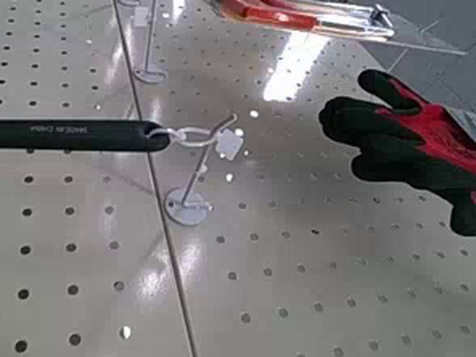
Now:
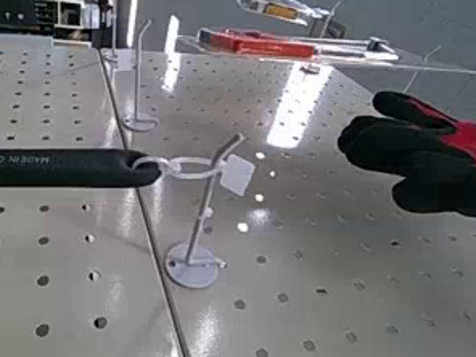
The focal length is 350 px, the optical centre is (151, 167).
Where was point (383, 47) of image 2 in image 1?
[384, 18]
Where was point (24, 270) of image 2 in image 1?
[54, 202]
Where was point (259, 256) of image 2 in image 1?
[240, 203]
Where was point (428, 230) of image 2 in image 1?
[384, 191]
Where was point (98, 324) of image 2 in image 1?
[112, 246]
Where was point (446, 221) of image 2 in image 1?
[396, 187]
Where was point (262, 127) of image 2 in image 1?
[261, 86]
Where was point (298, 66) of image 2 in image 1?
hidden
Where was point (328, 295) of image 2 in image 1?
[290, 237]
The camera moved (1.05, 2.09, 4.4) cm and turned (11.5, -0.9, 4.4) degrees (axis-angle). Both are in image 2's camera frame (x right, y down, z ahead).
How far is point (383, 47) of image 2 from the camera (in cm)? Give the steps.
Match in image 1: (384, 18)
Lens distortion: small
Corrected for the turn = (384, 18) rotated by (-11.5, 0.9, -4.4) degrees = (367, 78)
Parallax in y = 78 - 47 = 31 px
Pixels from centre = 78 - 167 = -89 px
Depth = (focal length · move down - pixels from centre · move ahead) / parallax = (350 · 2.09 - (-89) · 4.4) / 31 = (731.5 - (-391.6)) / 31 = 1123.1 / 31 = 36.2 cm
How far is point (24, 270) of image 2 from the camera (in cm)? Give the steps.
Match in image 1: (54, 202)
Lens distortion: small
Corrected for the turn = (54, 202) rotated by (-11.5, 0.9, -4.4) degrees = (62, 283)
Parallax in x = 62 - 24 = 38 px
Pixels from centre = 62 - 151 = -89 px
Depth = (focal length · move right - pixels from centre · move ahead) / parallax = (350 · 1.05 - (-89) · 4.4) / 38 = (367.5 - (-391.6)) / 38 = 759.1 / 38 = 20.0 cm
